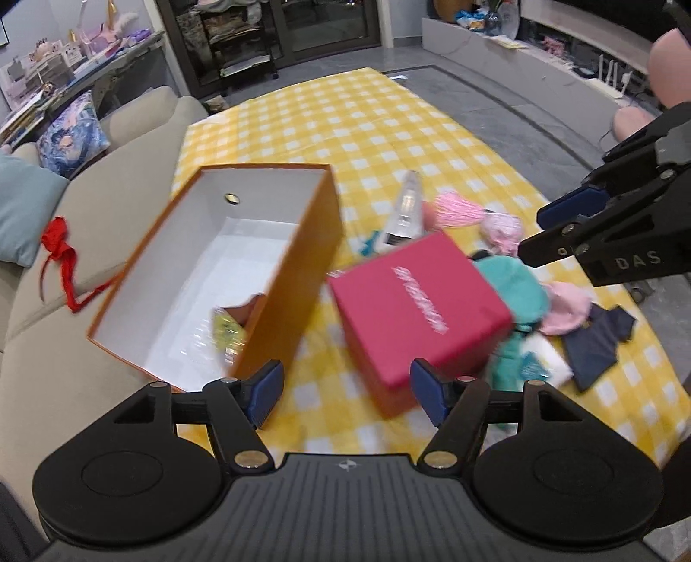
How far is the plastic bag at <225, 337> from where the picture was taken? (Unit: meters) Round it.
0.37 m

Which has the larger depth value, the yellow check cloth at <388, 142> or the spot at <610, 363>?
The yellow check cloth at <388, 142>

I need to know which of the spot at <303, 332> and the spot at <412, 341> is farther from the camera.
The spot at <303, 332>

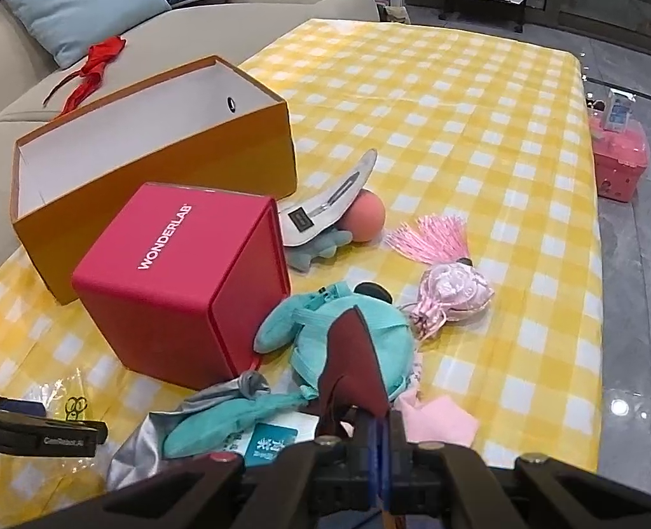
How far is the spot at <619, 357> from where the picture was taken? (Unit: meters) Round it.
0.80 m

Which has the larger depth value, the spot at <620, 63> or the spot at <39, 220>?
The spot at <620, 63>

I need to know which of the spot at <9, 78> and the spot at <475, 416> is farther from the camera.
The spot at <9, 78>

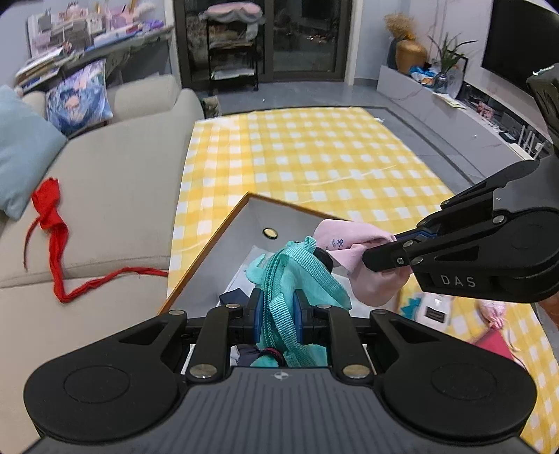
How far is the folded cloth at <353, 244> from where the picture was taken? (Unit: meters) Round it.
0.20 m

Which has the larger depth value, the sofa at <115, 195> or the small backpack at <293, 272>?
The sofa

I need to know which of the open box at <223, 240> and the spot at <97, 255> is farther from the camera.
The spot at <97, 255>

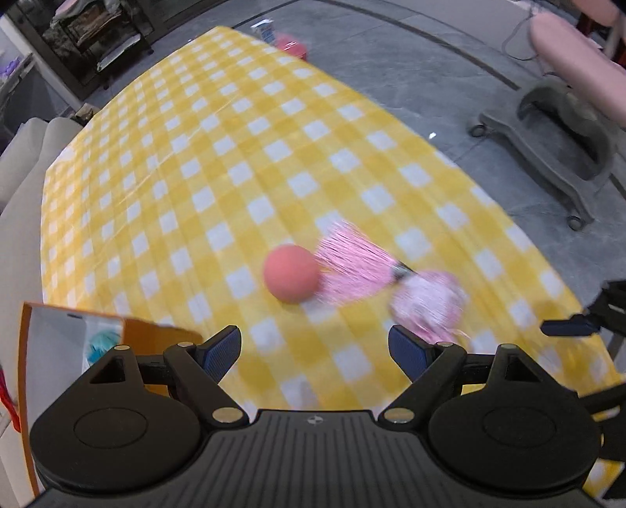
How far is the ball at <291, 273> from where the picture was taken? (Unit: meters) Round it.
0.24 m

Which has the larger depth value, the tassel at <353, 269> or the pouch at <429, 301>?
The tassel

I need to know which of the orange storage box at <153, 336> and the spot at <319, 231> is farther from the camera.
The spot at <319, 231>

